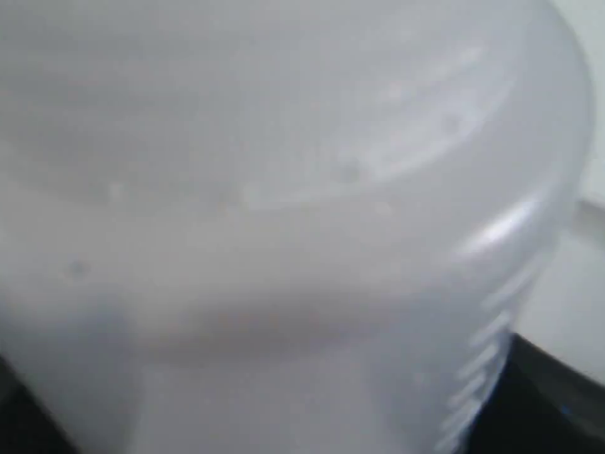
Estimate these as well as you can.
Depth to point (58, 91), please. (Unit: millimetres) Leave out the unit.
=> 250
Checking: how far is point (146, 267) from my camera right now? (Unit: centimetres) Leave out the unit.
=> 20.6
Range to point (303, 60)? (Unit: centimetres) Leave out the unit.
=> 27.4
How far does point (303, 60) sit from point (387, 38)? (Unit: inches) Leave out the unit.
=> 2.0
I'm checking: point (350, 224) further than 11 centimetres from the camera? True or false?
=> True
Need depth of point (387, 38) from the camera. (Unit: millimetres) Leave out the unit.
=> 292
